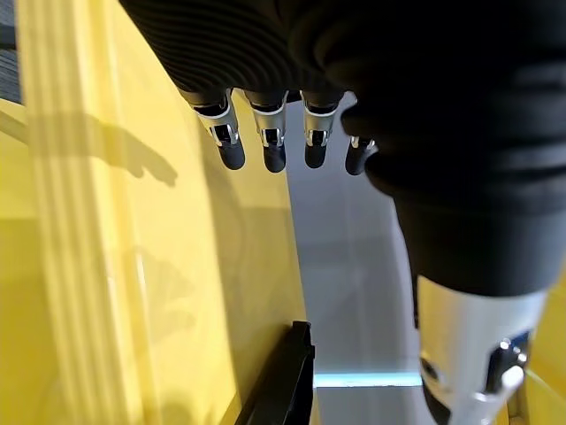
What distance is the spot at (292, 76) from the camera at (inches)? The spot at (292, 76) sits 4 in from the camera.
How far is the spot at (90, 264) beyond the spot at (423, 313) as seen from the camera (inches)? The distance from the camera to the spot at (90, 264) exceeds that to the spot at (423, 313) by 3 in.
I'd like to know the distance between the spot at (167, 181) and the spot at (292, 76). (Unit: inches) The actual distance between the spot at (167, 181) and the spot at (292, 76) is close to 6 in.
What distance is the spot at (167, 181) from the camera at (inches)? The depth of the spot at (167, 181) is 8 in.
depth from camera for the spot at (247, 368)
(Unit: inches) The spot at (247, 368) has a depth from the camera of 12 in.
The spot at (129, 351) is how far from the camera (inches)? From the lens, the spot at (129, 351) is about 6 in away.
